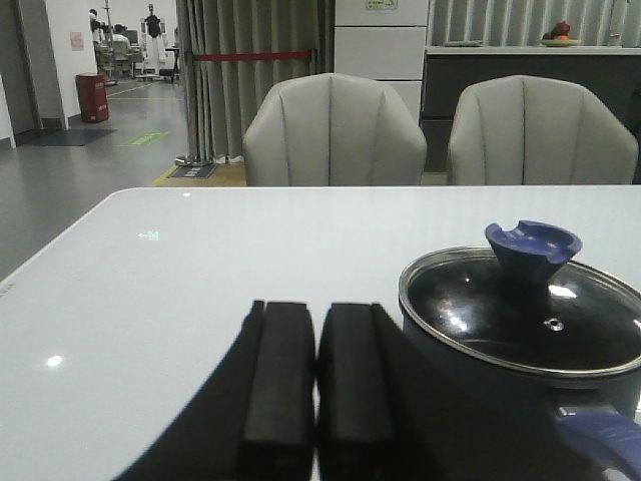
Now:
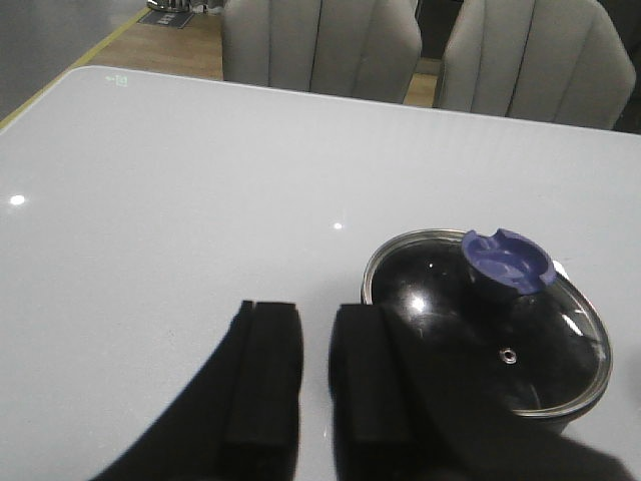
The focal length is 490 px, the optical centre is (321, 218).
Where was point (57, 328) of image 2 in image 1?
[104, 385]
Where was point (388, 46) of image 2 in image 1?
[395, 149]
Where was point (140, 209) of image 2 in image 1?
[179, 285]
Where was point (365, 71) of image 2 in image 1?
[378, 175]
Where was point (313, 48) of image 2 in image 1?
[328, 162]
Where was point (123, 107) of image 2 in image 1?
[160, 213]
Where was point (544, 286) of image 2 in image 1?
[572, 253]
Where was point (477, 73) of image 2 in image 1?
[483, 162]
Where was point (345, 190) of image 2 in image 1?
[371, 254]
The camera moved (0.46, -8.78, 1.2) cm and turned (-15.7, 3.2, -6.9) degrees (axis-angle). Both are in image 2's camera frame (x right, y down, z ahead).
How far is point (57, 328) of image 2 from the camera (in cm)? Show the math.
Same point in image 1: (104, 385)
Lens distortion: small
Without the rotation = (104, 385) rotated by (15.7, -3.2, 6.9) degrees = (71, 220)
Shift in y = 220 - 328 = -108 px
Pixels from centre = 220 - 218 = 2 px
Depth = (focal length × move down - pixels from centre × move ahead) / shift = (490 × (-8.78) - 2 × 1.2) / (-108) = (-4302.2 - 2.4) / (-108) = -4304.6 / (-108) = 39.9 cm
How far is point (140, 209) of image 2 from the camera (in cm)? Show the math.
Same point in image 1: (179, 285)
Lens distortion: small
Without the rotation = (179, 285) rotated by (15.7, -3.2, 6.9) degrees = (149, 130)
Shift in y = 130 - 209 = -79 px
Pixels from centre = 130 - 218 = -88 px
Depth = (focal length × move down - pixels from centre × move ahead) / shift = (490 × (-8.78) - (-88) × 1.2) / (-79) = (-4302.2 - (-105.6)) / (-79) = -4196.6 / (-79) = 53.1 cm
